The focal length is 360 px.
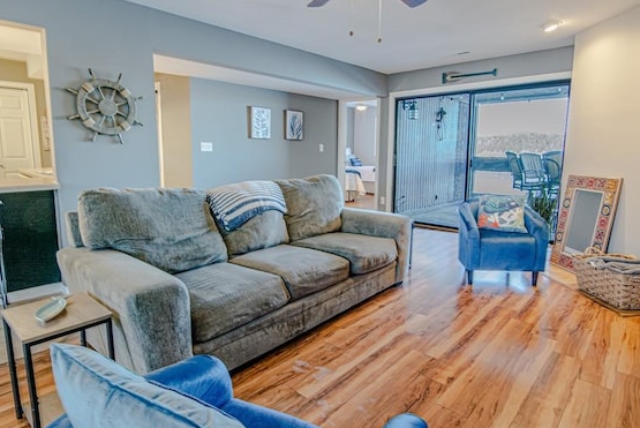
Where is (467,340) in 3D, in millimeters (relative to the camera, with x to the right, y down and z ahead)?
(956, 817, 2340)

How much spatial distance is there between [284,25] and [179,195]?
2.15 metres

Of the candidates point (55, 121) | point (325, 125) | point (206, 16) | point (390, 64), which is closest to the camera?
point (55, 121)

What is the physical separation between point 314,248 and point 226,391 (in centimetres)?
169

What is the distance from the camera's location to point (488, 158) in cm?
513

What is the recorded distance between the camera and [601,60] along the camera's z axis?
11.2 feet

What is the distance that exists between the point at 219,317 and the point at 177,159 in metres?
4.15

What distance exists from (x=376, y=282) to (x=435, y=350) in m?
0.81

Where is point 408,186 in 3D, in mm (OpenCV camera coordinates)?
(1522, -475, 6150)

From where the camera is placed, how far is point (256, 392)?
73.7 inches

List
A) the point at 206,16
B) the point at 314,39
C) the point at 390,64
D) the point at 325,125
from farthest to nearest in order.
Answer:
the point at 325,125, the point at 390,64, the point at 314,39, the point at 206,16

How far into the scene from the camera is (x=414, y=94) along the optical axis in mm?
5568

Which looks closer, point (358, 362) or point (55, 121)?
point (358, 362)

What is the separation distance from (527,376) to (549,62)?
3.88 meters

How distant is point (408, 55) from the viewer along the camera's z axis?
4661 mm

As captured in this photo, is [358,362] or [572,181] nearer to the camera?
[358,362]

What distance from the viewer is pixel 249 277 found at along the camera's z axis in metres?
2.14

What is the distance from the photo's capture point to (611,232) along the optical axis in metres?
3.34

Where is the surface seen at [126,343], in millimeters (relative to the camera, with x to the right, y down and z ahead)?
(-879, 587, 1721)

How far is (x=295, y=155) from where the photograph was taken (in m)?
6.53

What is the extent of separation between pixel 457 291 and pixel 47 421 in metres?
2.81

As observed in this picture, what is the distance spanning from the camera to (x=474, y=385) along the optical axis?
1892 millimetres

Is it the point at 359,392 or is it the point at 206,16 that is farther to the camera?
the point at 206,16
